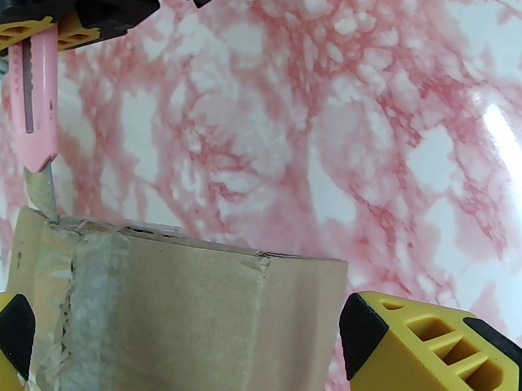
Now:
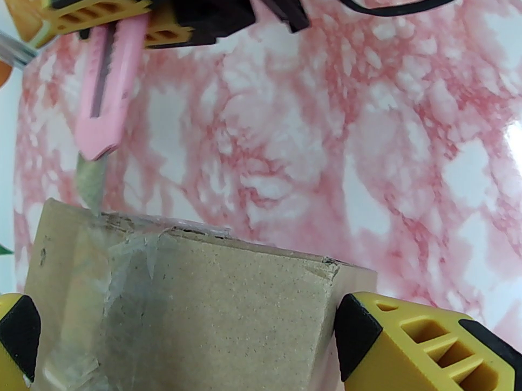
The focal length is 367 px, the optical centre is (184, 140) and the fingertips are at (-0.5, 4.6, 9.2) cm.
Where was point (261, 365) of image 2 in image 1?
[205, 351]
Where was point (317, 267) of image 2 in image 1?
[250, 261]
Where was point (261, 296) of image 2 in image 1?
[201, 288]
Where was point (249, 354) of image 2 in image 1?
[194, 340]
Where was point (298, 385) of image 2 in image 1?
[240, 370]
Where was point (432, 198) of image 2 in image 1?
[396, 185]
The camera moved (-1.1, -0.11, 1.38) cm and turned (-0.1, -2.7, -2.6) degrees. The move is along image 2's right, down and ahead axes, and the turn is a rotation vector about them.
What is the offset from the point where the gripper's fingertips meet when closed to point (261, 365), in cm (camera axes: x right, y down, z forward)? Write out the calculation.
Match in image 1: (205, 351)
Lens distortion: too large to triangulate
Estimated depth ≈ 8.5 cm
Right of the camera ≈ 2.1 cm
Down from the camera ≈ 6.3 cm
Offset = (right, down, depth) − fingertips = (2.1, 6.3, 8.5) − (-0.5, 4.6, 9.2) = (2.6, 1.7, -0.7) cm
Between the fingers? maybe
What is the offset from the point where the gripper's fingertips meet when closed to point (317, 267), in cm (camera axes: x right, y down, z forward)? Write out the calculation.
Match in image 1: (250, 261)
Lens distortion: too large to triangulate
Estimated depth ≈ 8.6 cm
Right of the camera ≈ 3.4 cm
Down from the camera ≈ 3.3 cm
Offset = (right, down, depth) − fingertips = (3.4, 3.3, 8.6) − (-0.5, 4.6, 9.2) = (3.9, -1.3, -0.6) cm
Between the fingers? maybe
